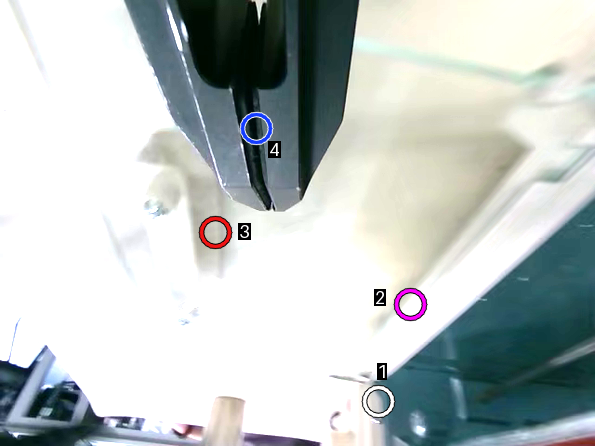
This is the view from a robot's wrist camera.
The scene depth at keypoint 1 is 29.0 centimetres.
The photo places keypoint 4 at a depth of 6.6 centimetres.
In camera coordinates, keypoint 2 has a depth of 22.7 centimetres.
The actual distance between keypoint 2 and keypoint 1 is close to 11.1 centimetres.
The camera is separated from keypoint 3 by 20.4 centimetres.
